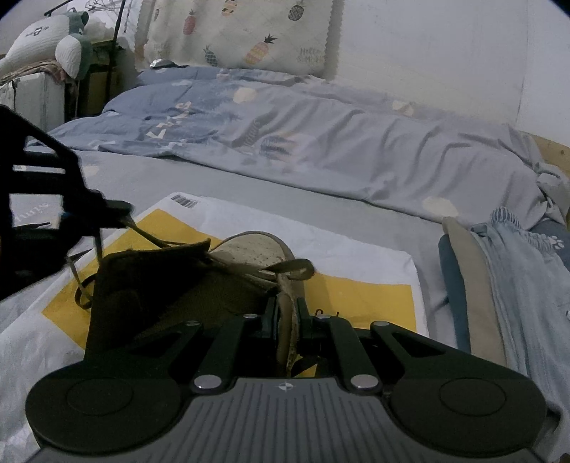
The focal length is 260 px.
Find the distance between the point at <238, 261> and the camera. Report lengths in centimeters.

~21.6 cm.

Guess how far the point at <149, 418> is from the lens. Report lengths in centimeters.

~3.7 cm.

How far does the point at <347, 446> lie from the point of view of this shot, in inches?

~1.4 in.

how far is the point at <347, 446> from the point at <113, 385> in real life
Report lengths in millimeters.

~50 mm.

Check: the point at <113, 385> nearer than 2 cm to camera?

No.

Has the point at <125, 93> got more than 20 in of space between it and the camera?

Yes.

